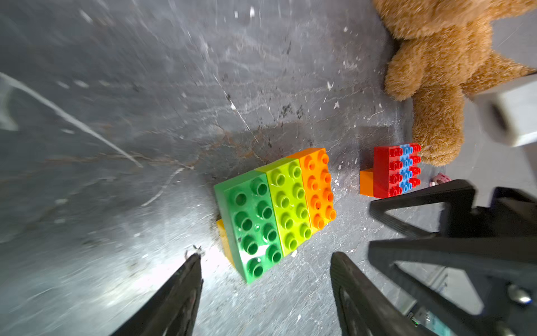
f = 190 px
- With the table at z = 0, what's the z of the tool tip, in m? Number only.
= 0.070
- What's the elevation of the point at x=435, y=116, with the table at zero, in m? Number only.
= 0.046
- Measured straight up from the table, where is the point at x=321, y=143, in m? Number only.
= 0.000
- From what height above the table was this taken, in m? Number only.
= 0.145
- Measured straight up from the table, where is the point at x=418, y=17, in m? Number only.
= 0.046
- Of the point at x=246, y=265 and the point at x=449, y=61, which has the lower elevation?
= point at x=246, y=265
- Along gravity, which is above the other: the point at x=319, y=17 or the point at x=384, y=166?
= point at x=384, y=166
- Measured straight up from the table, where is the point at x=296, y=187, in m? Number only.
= 0.042
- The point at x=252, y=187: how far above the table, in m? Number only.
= 0.039
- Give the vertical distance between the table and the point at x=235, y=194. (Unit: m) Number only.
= 0.040
